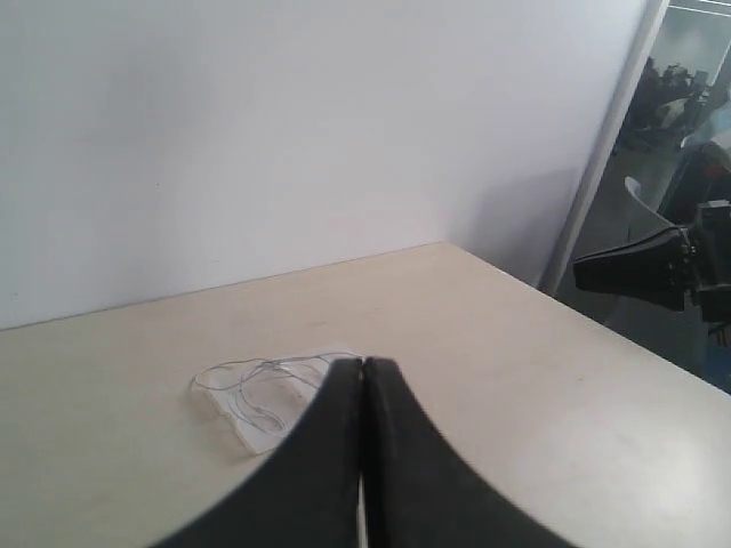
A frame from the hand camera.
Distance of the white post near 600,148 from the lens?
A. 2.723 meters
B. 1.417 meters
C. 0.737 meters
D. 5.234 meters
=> B. 1.417 meters
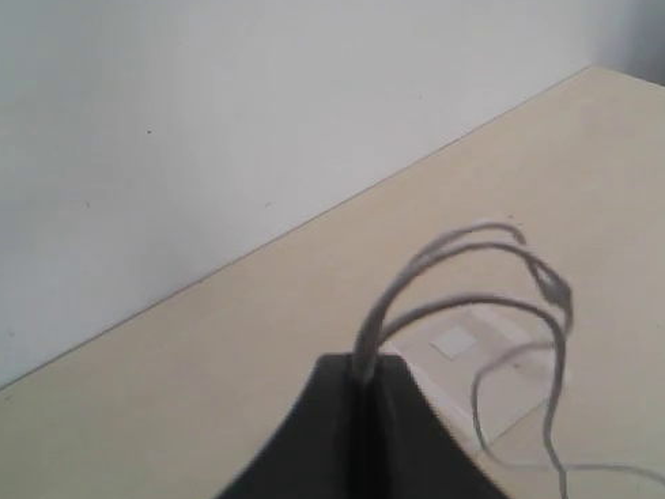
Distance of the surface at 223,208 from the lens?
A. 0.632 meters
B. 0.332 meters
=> A. 0.632 meters
